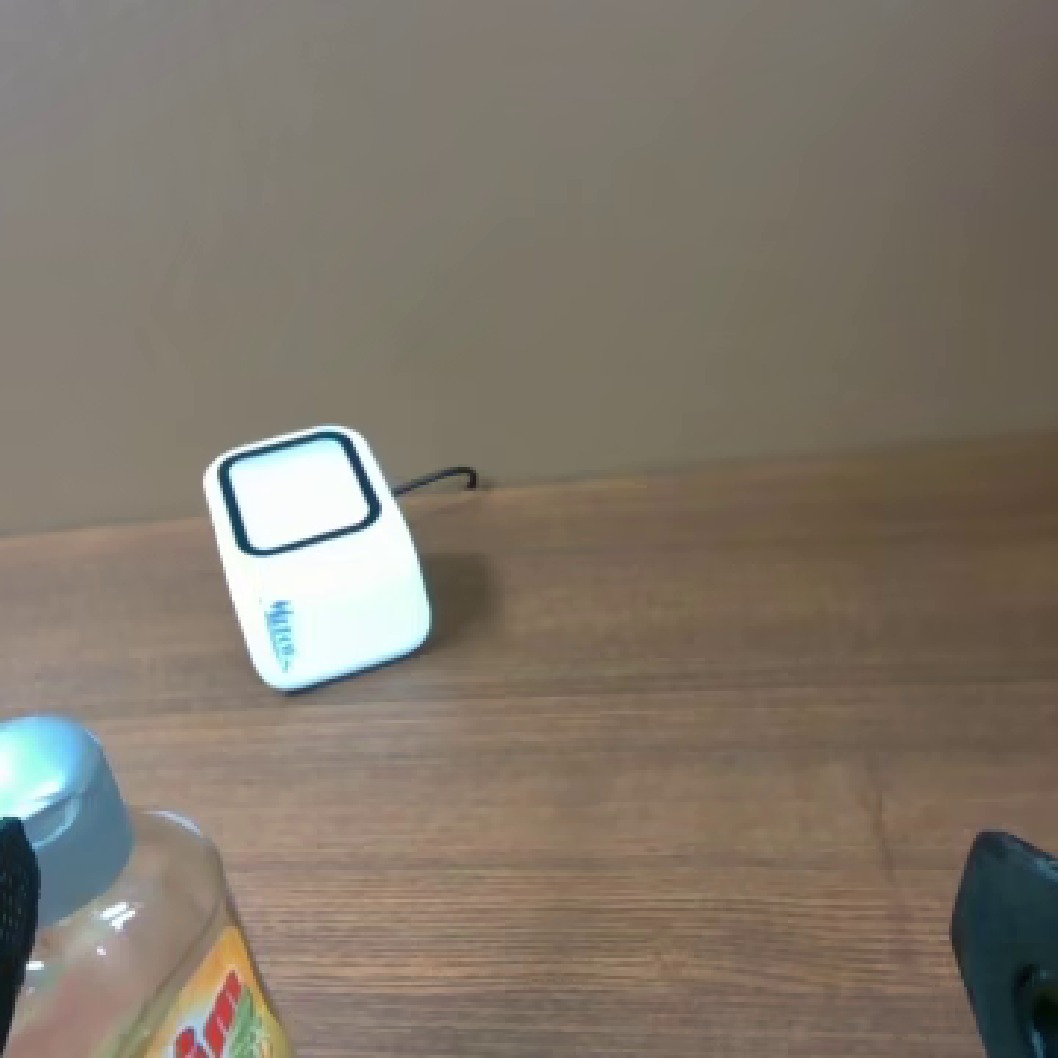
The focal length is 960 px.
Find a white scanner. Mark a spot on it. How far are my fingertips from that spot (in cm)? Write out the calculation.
Where the fingertips would meet: pixel (494, 876), depth: about 9.5 cm
White scanner: pixel (318, 556), depth: about 45.2 cm
Forward = object depth - fingertip depth = 45.2 - 9.5 = 35.7 cm
Right of the fingertips: about -8.4 cm
Down from the fingertips: about -2.1 cm
Straight-line distance = sqrt(forward^2 + right^2 + down^2) = sqrt(35.7^2 + (-8.4)^2 + (-2.1)^2) = 36.7 cm
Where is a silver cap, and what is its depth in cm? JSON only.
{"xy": [24, 768], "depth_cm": 16.0}
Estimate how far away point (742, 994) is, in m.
0.280
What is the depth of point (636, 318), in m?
0.574
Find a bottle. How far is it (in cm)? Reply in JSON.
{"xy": [142, 985], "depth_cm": 16.9}
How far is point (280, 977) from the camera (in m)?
0.311
